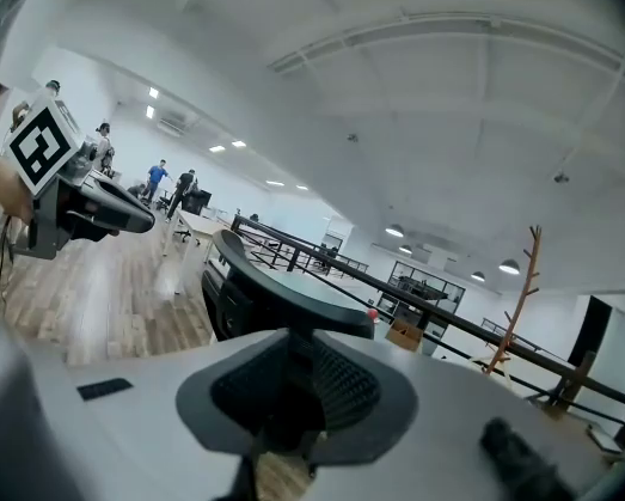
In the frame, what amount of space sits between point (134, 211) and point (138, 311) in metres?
1.700

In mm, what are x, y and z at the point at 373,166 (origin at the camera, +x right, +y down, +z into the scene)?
(1534, -2059, 4137)

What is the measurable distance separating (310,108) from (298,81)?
0.526 metres

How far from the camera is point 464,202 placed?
3587 mm

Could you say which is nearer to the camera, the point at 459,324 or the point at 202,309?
the point at 459,324

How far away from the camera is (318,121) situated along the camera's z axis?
9.970ft

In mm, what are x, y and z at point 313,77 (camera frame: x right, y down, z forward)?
(68, -2805, 2228)

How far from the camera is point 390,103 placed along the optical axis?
2264 millimetres

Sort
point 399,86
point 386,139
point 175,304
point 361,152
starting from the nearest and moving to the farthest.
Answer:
1. point 175,304
2. point 399,86
3. point 386,139
4. point 361,152

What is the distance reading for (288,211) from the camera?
5.940 m

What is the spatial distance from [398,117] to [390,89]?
0.573 metres

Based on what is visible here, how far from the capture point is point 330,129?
3.287m

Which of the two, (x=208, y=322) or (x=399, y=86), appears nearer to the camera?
(x=208, y=322)

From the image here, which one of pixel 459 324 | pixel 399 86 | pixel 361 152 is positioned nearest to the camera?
pixel 459 324

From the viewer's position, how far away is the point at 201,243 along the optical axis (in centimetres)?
385.9

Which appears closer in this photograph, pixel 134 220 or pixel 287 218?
pixel 134 220

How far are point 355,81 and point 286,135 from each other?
1.436m

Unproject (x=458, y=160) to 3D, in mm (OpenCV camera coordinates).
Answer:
(2738, -1625, 2655)

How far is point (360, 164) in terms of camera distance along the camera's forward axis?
4.227 m

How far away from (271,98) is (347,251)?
474.0cm

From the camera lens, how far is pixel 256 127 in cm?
240.5

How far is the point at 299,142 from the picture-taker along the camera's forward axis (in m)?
3.022

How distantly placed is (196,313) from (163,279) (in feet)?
2.419
